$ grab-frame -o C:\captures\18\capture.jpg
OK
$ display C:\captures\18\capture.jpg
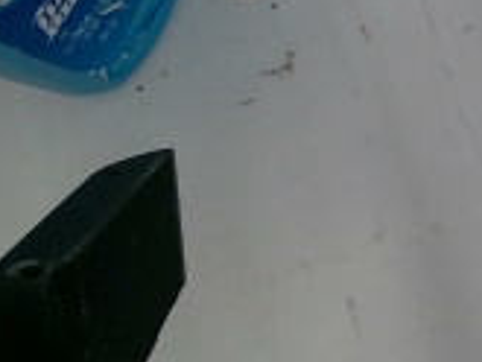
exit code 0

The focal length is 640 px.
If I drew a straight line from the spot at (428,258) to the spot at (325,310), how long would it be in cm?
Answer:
About 4.3 centimetres
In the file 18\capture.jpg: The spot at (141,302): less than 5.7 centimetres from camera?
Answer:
No
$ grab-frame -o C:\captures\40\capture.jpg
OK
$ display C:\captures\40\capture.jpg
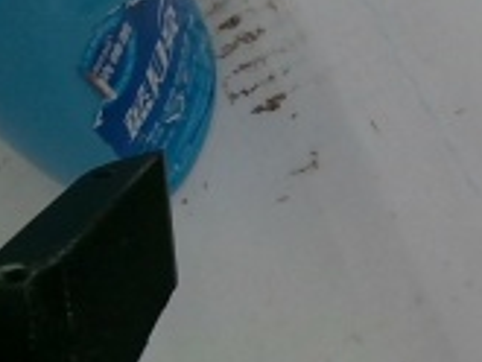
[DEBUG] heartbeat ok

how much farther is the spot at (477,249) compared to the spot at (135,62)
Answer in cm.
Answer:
About 5.6 centimetres
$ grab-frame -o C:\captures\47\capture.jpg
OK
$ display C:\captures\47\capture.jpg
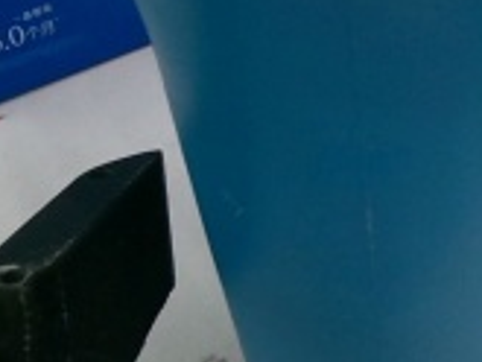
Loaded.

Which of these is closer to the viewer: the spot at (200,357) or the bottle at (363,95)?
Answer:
The bottle at (363,95)
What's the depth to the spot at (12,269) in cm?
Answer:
About 7.2 centimetres
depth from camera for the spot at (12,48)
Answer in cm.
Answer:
About 32.1 centimetres
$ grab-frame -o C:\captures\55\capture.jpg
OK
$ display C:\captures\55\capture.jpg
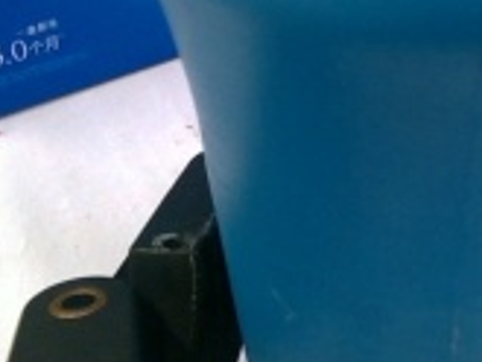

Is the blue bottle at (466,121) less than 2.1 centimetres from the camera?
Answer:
No
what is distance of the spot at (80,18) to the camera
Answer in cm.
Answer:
About 31.2 centimetres
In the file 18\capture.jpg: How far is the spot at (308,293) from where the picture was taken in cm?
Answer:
About 24.0 centimetres
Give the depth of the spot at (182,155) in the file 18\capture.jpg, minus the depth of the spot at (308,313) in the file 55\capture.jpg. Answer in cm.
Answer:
18.5 centimetres
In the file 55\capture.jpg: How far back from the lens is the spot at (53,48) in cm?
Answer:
About 31.4 centimetres
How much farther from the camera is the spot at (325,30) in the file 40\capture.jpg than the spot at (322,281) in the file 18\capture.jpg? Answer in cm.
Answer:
5.2 centimetres
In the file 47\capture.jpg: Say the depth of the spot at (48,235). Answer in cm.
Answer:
About 7.9 centimetres
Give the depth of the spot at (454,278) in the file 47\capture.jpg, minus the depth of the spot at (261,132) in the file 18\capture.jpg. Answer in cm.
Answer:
-18.2 centimetres
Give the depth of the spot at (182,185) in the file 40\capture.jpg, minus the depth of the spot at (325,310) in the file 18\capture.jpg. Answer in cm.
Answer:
4.2 centimetres
